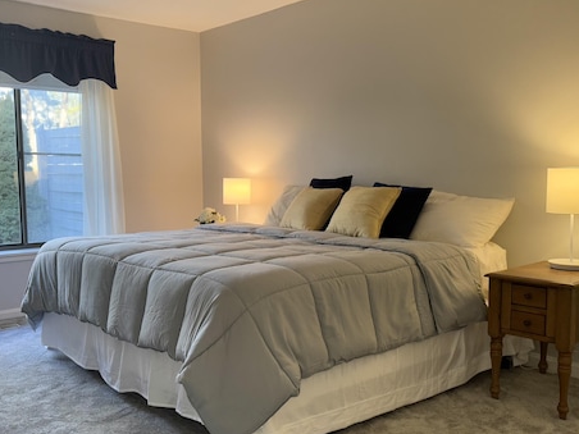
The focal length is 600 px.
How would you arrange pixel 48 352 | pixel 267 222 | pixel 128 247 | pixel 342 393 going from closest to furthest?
1. pixel 342 393
2. pixel 128 247
3. pixel 48 352
4. pixel 267 222

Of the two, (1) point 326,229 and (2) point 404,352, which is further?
(1) point 326,229

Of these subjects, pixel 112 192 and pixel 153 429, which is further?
pixel 112 192

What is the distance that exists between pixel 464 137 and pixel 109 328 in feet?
7.79

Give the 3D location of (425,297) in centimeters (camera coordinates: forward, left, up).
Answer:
(287, -65, -39)

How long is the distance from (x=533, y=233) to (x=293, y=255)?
1.49 meters

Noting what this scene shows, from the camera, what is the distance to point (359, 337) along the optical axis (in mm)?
2524

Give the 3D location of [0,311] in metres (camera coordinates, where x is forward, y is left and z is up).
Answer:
(4.61, 2.26, -0.74)

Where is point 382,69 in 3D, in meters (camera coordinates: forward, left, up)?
(4.20, -0.64, 1.02)

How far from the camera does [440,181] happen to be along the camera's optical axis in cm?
389

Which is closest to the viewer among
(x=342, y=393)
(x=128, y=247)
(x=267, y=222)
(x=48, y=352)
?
(x=342, y=393)

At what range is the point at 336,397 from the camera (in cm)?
252

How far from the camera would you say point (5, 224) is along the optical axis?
4.86 meters

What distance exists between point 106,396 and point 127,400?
5.1 inches

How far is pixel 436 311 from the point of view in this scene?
2881mm

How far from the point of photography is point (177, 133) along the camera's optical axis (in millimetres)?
5714

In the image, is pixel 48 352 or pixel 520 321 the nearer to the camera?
pixel 520 321

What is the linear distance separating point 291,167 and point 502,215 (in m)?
1.98

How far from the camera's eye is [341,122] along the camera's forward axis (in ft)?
14.8

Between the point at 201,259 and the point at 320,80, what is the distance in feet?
7.73

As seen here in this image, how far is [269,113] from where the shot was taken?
5124 mm

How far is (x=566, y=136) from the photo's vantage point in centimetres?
330

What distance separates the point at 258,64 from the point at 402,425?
3.49 m
